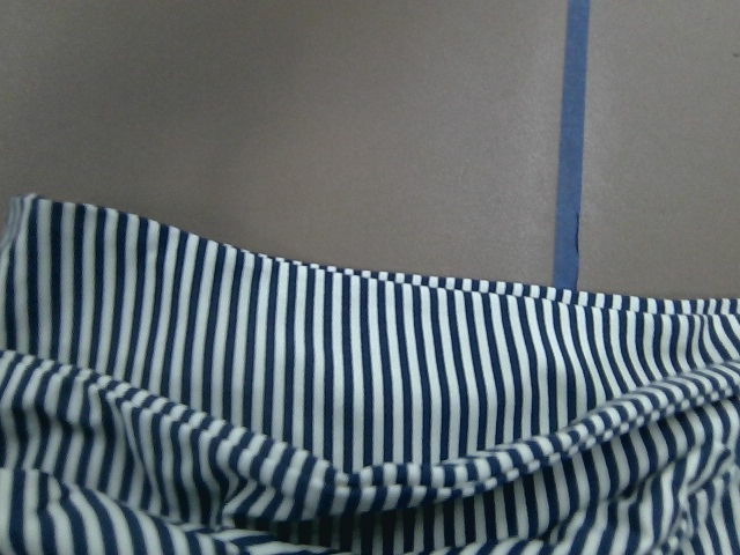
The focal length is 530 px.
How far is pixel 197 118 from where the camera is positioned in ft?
0.66

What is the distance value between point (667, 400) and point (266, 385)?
0.437 feet

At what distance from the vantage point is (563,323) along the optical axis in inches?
7.58

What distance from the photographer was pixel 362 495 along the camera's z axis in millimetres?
161

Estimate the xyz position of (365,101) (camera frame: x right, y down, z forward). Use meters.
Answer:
(-0.002, -0.069, 0.210)

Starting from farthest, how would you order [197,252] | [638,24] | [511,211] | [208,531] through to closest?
[638,24] → [511,211] → [197,252] → [208,531]

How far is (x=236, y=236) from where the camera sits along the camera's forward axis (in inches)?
7.47

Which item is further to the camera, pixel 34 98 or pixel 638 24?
pixel 638 24

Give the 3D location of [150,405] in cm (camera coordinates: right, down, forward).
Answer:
(-6.7, 4.0, 16.3)

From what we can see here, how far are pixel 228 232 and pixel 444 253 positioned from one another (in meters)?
0.08

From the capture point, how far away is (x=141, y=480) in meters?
0.16

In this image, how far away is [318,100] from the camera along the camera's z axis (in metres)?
0.21

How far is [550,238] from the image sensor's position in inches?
7.99

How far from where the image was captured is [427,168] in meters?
0.20

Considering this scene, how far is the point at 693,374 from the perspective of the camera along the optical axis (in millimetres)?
188

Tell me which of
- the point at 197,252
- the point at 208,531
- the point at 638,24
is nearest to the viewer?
the point at 208,531

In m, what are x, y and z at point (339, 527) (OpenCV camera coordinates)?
(-0.010, 0.078, 0.165)

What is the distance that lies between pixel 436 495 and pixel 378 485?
18 millimetres

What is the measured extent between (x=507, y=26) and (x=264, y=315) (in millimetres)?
160

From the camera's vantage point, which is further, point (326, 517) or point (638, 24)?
point (638, 24)

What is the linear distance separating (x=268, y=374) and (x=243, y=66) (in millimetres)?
121

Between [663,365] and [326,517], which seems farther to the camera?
[663,365]

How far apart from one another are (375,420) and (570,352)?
2.87 inches
